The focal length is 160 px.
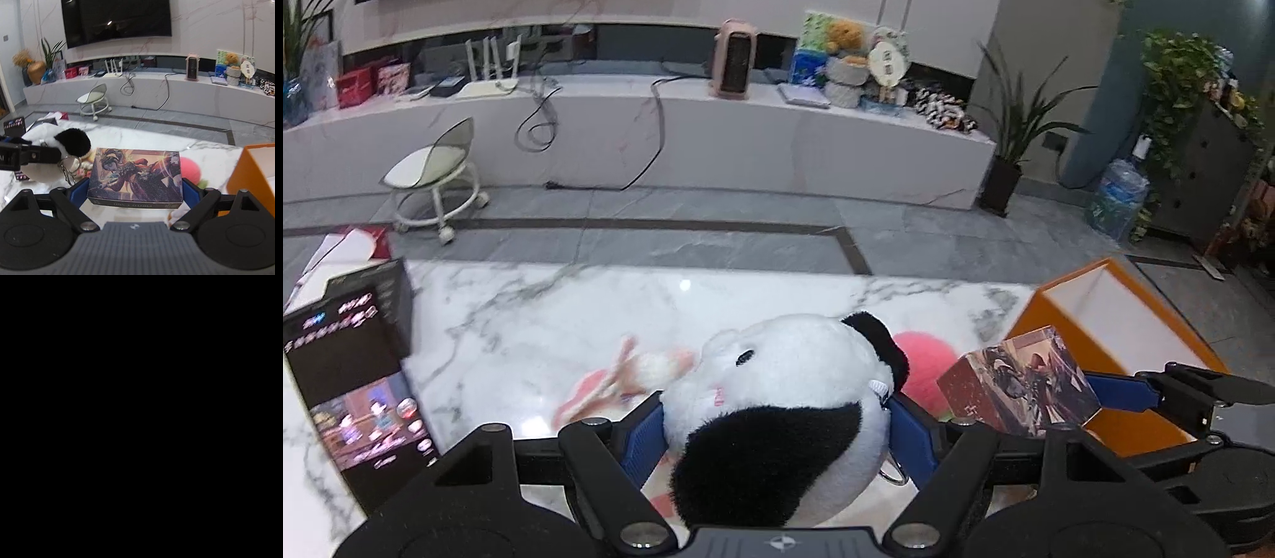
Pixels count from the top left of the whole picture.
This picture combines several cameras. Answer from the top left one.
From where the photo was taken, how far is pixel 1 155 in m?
0.085

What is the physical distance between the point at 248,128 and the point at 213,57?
2.424ft

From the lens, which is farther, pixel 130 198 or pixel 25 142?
pixel 25 142

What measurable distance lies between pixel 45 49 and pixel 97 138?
1904 millimetres

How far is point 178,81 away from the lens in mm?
1286

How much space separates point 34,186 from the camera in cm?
33.8

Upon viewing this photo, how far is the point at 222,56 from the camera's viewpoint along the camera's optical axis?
1.193 meters

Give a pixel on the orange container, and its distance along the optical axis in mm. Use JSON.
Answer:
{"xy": [250, 180], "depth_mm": 210}

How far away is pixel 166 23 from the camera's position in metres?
1.138

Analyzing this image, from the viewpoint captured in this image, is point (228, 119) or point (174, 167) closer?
point (174, 167)

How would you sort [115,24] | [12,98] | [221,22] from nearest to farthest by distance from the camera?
[221,22] < [115,24] < [12,98]

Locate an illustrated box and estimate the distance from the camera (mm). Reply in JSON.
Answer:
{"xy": [136, 176], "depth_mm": 126}

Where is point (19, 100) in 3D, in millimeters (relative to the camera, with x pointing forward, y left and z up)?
(2147, 2046, 658)

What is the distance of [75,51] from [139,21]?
0.921 meters

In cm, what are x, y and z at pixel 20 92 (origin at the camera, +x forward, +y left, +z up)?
(211.1, 202.1, 79.4)

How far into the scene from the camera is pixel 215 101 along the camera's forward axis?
4.146 feet

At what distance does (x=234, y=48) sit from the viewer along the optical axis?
1.116 metres

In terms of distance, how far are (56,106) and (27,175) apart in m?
1.988

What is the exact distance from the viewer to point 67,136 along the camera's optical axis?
0.561 feet
